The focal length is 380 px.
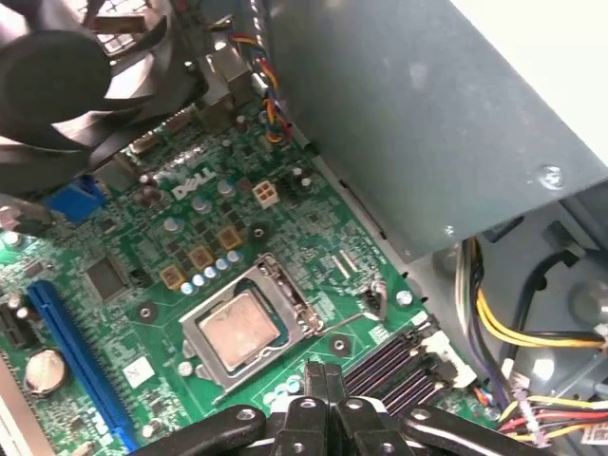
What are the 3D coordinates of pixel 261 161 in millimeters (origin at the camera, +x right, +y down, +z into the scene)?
(-25, -42, 218)

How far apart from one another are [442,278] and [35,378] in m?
0.222

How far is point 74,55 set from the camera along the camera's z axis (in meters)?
0.118

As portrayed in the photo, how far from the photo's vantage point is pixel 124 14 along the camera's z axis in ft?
0.481

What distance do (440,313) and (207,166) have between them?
157 millimetres

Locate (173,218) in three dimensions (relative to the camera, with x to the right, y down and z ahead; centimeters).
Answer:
(-7.2, -0.8, 20.6)

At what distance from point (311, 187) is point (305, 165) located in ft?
0.045

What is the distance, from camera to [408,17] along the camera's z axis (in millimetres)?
90

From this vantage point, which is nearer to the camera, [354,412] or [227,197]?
[354,412]

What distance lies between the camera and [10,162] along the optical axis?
14.2 cm

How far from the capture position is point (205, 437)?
0.099m

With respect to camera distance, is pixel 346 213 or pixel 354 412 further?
pixel 346 213

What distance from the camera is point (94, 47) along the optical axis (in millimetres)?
121

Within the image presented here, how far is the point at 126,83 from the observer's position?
158 millimetres

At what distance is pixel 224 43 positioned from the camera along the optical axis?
0.203 m

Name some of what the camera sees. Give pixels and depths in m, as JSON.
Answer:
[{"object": "black fan", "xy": [66, 76], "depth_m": 0.122}, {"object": "socket", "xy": [285, 285], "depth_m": 0.199}, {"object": "green motherboard", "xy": [123, 237], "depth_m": 0.210}, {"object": "cpu", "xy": [239, 328], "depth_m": 0.194}]

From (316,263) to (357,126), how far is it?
81mm

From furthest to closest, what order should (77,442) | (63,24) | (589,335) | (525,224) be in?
1. (525,224)
2. (77,442)
3. (589,335)
4. (63,24)
